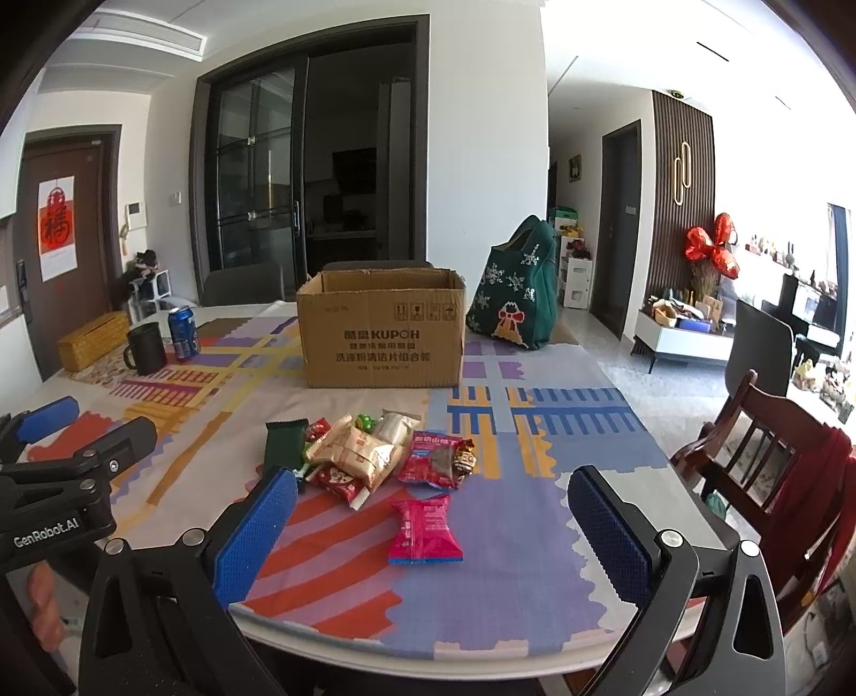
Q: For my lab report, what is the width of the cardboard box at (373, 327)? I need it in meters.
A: around 0.225 meters
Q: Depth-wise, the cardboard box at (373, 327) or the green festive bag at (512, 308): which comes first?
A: the cardboard box
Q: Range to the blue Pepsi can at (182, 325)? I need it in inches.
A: around 21.1 inches
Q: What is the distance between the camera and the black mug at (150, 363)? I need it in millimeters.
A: around 504 millimeters
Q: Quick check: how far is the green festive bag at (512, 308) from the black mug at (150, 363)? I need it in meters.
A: around 0.753 meters
